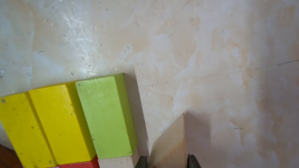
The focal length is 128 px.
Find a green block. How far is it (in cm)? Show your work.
Pixel: (106, 116)
Edges: (99, 77), (116, 157)
Size in pixels = sqrt((116 - 99)**2 + (157 - 77)**2) = 82 px
Physical size ~ 6.2 cm
Depth = focal length * physical size / size in pixels = 128 * 6.2 / 82 = 9.7 cm
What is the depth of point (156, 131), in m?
0.114
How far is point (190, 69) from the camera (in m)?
0.100
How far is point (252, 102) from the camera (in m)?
0.104
